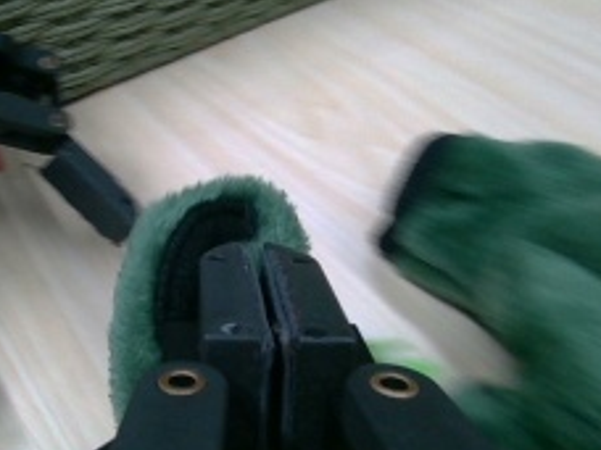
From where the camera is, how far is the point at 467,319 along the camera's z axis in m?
0.197

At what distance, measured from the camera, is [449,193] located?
0.185 metres

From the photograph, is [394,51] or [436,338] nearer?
[436,338]

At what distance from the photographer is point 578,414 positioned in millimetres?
133

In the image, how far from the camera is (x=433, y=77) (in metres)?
0.288

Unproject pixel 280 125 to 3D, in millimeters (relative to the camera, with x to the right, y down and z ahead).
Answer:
(-10, -45, 263)

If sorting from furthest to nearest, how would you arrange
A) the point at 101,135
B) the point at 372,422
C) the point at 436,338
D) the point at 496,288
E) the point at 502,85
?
the point at 502,85 → the point at 101,135 → the point at 436,338 → the point at 496,288 → the point at 372,422

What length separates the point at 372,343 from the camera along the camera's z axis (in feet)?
0.620

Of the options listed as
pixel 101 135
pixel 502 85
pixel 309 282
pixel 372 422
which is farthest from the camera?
pixel 502 85

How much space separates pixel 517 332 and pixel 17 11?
22.2cm

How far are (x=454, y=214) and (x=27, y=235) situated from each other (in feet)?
0.516

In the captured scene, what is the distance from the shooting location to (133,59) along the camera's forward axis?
0.278 m

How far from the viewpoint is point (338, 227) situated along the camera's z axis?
0.729 feet

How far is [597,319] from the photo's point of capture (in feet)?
0.461

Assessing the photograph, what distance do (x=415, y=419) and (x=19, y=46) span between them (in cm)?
18.6

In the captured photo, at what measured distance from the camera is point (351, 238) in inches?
8.62

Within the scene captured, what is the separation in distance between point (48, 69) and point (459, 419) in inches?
7.20

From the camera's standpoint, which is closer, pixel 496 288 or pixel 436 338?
pixel 496 288

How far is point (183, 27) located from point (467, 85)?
13.9cm

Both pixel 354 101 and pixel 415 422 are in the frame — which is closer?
pixel 415 422

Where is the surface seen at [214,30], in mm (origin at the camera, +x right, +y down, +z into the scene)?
(-46, -102, 301)

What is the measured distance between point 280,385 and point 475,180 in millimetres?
122

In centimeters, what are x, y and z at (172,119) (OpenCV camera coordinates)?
(-6.0, -5.0, 26.5)
